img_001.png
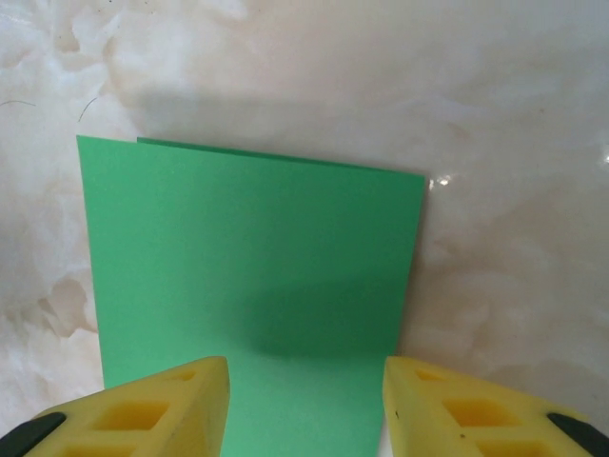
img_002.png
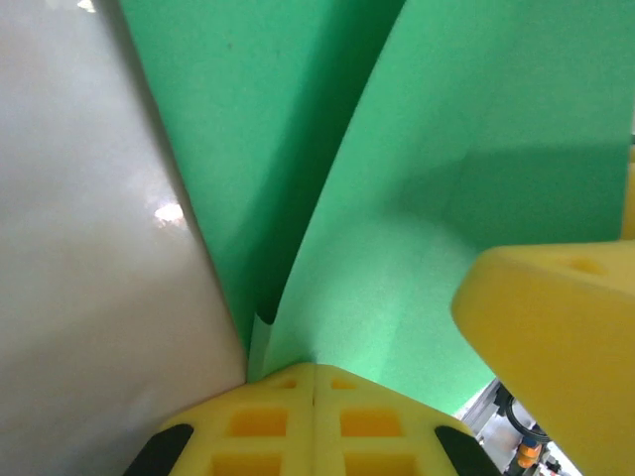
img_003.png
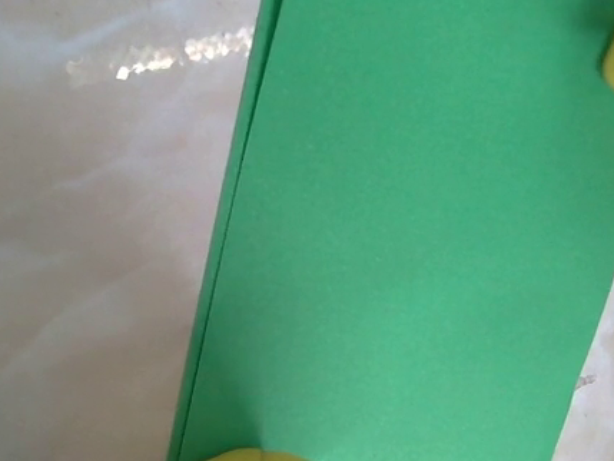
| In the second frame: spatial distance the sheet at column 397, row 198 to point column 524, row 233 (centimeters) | 3.0 |
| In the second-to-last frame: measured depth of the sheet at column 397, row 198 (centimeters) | 8.1 |
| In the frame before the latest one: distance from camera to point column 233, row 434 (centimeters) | 6.8 |
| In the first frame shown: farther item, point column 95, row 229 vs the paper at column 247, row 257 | point column 95, row 229 |
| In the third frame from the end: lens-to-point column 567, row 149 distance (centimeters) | 7.4 |
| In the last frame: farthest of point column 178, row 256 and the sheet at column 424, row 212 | sheet at column 424, row 212 |
